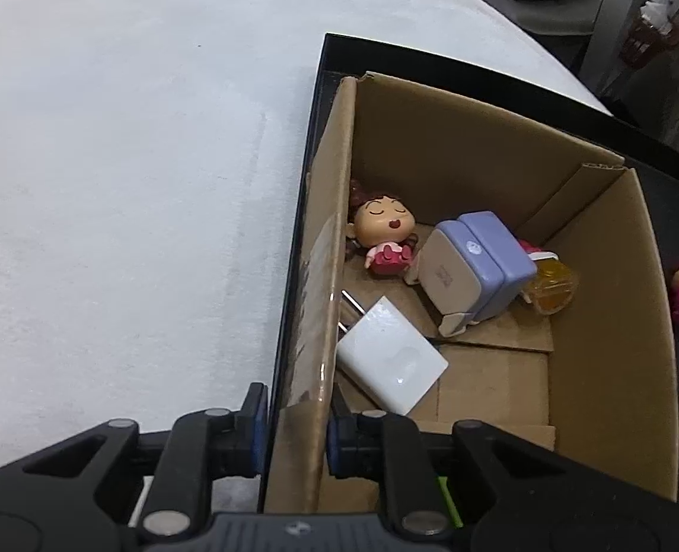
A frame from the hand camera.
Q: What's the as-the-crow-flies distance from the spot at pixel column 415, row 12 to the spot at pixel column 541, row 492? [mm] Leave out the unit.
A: 423
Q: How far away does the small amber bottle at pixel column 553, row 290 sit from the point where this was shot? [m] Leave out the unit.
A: 0.205
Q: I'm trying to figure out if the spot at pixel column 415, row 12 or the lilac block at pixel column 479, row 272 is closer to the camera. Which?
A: lilac block at pixel column 479, row 272
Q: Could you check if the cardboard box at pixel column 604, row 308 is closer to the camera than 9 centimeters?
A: no
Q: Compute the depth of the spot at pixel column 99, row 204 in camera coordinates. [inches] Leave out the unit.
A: 8.6
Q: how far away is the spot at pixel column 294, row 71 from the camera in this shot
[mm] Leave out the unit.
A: 295
